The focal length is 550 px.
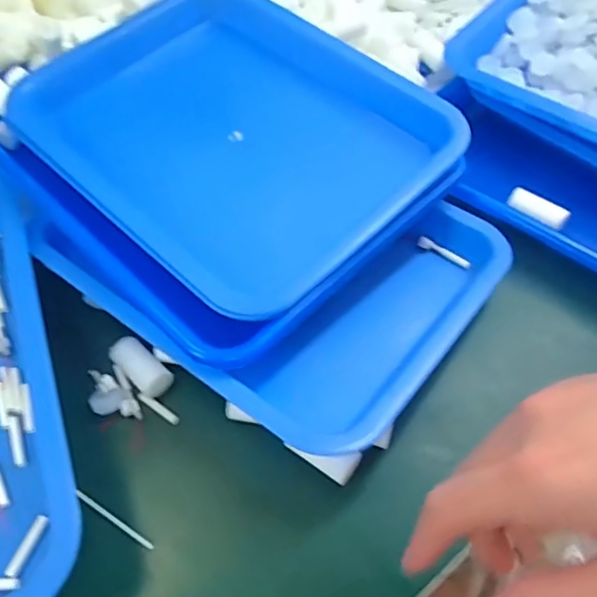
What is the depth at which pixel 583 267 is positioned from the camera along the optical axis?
37.6 centimetres

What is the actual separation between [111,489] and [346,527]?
0.139m

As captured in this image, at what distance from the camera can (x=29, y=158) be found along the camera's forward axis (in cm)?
37.8

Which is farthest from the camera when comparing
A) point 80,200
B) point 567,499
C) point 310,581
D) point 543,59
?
point 543,59

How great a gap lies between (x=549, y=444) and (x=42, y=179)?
0.345 meters

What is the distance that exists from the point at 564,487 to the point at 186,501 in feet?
0.749

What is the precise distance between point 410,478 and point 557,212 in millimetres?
222

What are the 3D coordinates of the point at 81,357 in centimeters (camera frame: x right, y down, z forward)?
(-14.1, 3.9, 35.6)

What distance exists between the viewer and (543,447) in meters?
0.169

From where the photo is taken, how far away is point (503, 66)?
469 millimetres

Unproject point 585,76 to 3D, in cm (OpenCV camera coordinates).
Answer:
(22.8, -17.6, 43.4)

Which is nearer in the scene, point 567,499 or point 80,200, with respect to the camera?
point 567,499

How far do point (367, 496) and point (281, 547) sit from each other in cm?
5.7

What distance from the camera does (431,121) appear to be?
381mm

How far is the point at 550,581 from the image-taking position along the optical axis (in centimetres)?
16.9

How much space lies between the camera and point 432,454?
0.322 metres

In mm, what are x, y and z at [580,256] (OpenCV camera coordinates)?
(195, -29, 378)

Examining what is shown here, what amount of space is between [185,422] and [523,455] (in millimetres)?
225

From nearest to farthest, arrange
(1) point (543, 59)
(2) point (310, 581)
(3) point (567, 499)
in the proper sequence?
1. (3) point (567, 499)
2. (2) point (310, 581)
3. (1) point (543, 59)

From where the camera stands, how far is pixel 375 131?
387 millimetres

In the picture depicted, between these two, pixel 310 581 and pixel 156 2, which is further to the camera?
pixel 156 2

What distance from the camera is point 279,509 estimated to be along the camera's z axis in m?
0.320

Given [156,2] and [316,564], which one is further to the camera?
[156,2]
